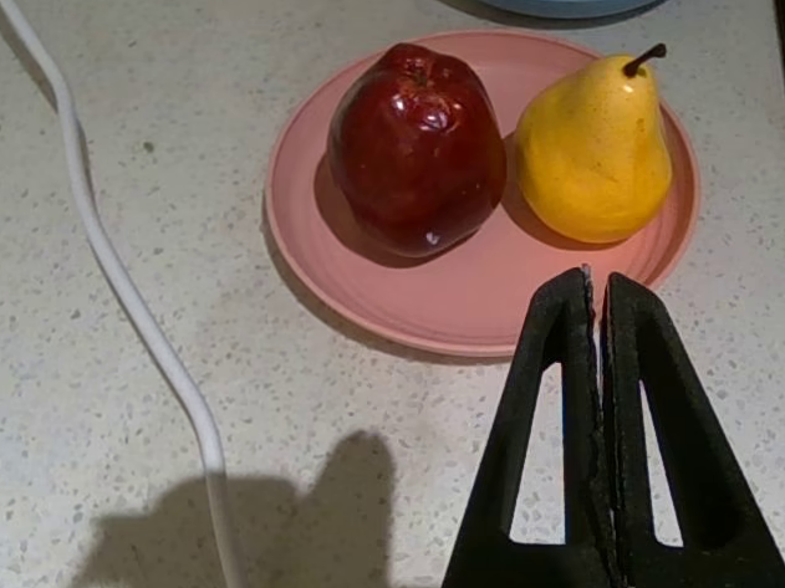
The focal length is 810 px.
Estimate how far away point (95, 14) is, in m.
0.463
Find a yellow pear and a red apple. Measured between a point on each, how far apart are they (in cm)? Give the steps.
Yellow pear: pixel (591, 142), depth ~ 33.2 cm
Red apple: pixel (414, 136), depth ~ 31.2 cm
Difference in the image plane ~ 7.0 cm
Depth difference = 33.2 - 31.2 = 2.0 cm
Distance = sqrt(difference in the image plane**2 + depth difference**2) = sqrt(7.0**2 + 2.0**2) = 7.3 cm
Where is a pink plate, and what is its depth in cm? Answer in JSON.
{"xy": [442, 303], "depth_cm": 36.2}
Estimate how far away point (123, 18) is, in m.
0.461
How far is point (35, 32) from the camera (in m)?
0.451
